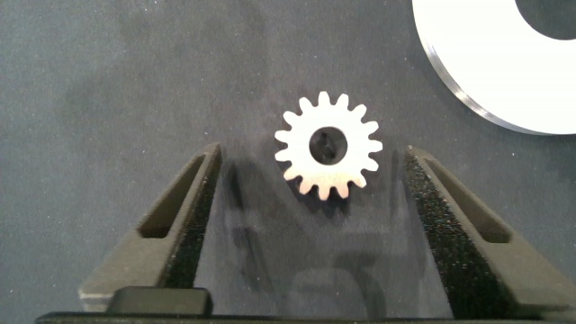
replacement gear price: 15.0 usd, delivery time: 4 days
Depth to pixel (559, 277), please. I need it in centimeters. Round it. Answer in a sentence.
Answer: Pixel (559, 277) is at a depth of 7 cm.
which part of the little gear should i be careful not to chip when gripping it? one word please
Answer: teeth
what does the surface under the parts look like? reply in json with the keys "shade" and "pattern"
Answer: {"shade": "dark grey", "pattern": "mostly plain"}
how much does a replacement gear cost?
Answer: a replacement gear costs 15.0 usd.
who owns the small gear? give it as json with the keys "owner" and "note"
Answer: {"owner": null, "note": "can't tell from the photo"}
